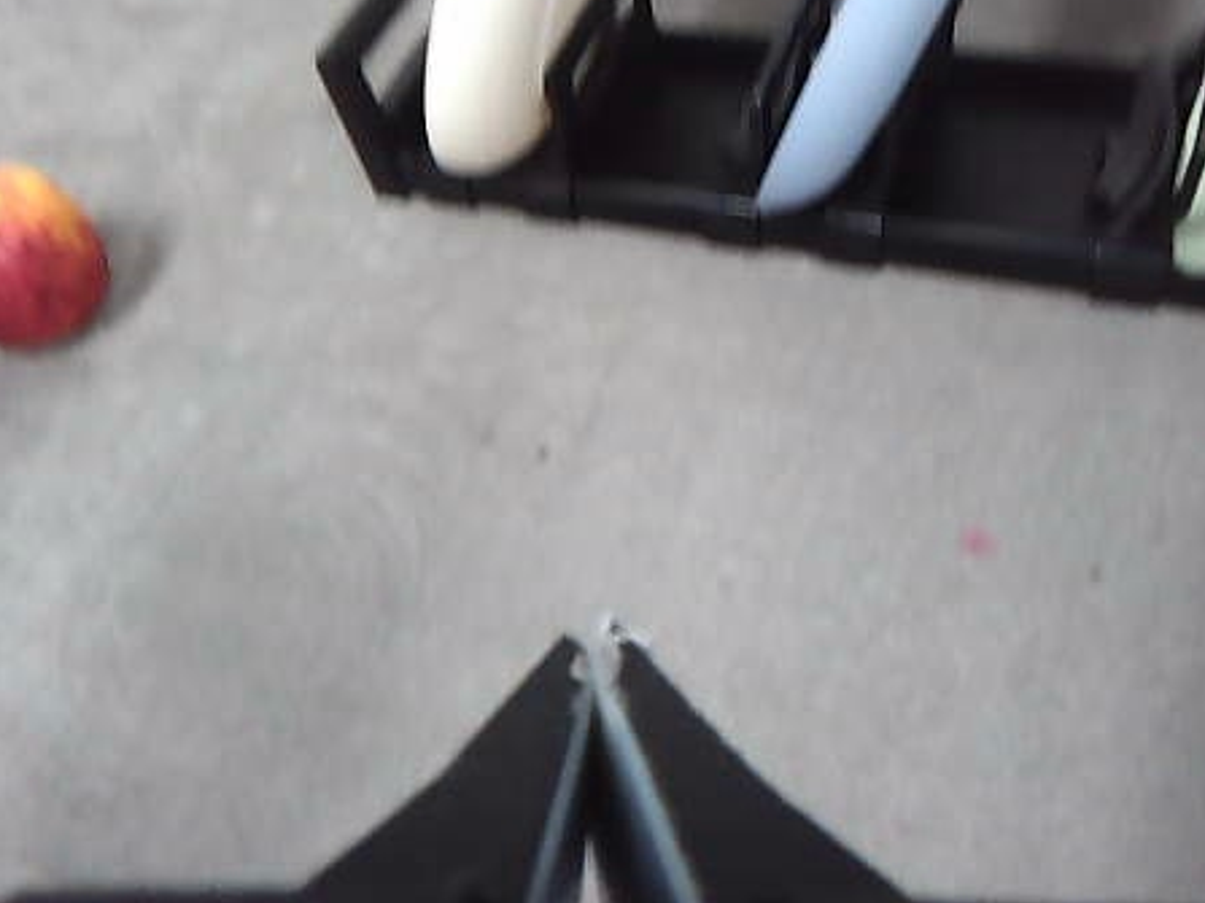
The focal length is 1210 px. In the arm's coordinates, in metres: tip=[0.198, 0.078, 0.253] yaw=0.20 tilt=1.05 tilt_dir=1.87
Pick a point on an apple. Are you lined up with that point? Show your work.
Apple: at (4, 254)
Going straight down, the gripper lands: below the image
Offset right in the image ≈ -0.278 m
Offset up in the image ≈ 0.298 m
Image right, in the arm's axes = (cos(yaw), sin(yaw)) = (cos(0.20), sin(0.20)) = (0.980, 0.199)
Image up, in the arm's axes = (-sin(yaw), cos(yaw)) = (-0.199, 0.980)
Move = offset right × image right + offset up × image up = -0.278 × (0.980, 0.199) + 0.298 × (-0.199, 0.980) = (-0.332, 0.237) m
Goal = tip + move = (0.198, 0.078) + (-0.332, 0.237) = (-0.134, 0.315) m
Distance to move = √((-0.332)² + 0.237²) = 0.408 m
Lined up (within 0.02 m)? 0.408 ≥ 0.02, so no
